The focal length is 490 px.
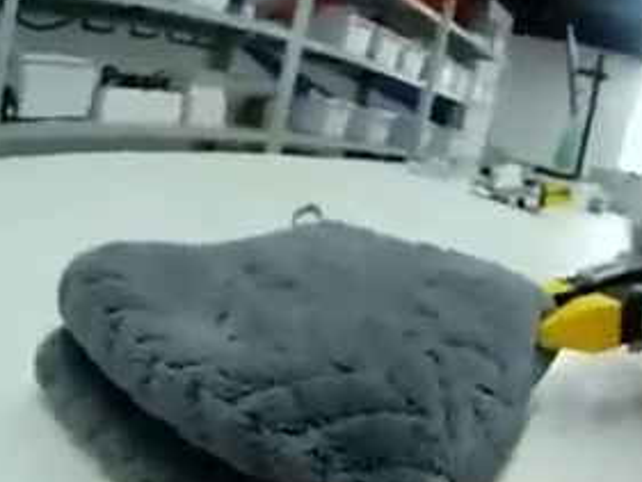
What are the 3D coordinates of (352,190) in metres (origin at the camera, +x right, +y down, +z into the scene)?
(0.055, -0.089, 0.855)

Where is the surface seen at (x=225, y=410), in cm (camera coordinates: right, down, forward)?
(-2.5, 4.2, 11.7)

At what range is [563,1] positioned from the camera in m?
4.38

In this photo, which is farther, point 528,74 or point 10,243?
point 528,74

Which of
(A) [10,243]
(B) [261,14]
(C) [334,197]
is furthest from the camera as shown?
(B) [261,14]

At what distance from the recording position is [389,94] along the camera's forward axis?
4328 millimetres

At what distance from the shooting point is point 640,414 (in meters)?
0.24

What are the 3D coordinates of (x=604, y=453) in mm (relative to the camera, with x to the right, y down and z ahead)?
(141, 106, 197)

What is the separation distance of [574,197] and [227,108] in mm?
2241

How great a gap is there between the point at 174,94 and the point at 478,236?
7.031 feet

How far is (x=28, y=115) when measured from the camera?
1792mm

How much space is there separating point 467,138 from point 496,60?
977mm

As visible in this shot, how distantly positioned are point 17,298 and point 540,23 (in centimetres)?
627.9

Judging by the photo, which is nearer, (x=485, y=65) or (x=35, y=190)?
(x=35, y=190)

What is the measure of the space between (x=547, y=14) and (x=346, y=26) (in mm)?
3429

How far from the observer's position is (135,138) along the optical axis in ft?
8.36

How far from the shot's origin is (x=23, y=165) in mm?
663

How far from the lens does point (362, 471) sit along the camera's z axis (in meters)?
0.10

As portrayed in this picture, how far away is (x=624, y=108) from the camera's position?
497.0cm

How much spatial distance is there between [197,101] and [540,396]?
98.84 inches

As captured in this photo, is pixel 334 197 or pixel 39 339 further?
pixel 334 197

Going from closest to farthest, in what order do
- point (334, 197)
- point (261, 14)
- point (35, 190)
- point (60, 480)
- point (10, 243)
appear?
point (60, 480), point (10, 243), point (35, 190), point (334, 197), point (261, 14)

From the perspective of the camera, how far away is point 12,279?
0.28 m
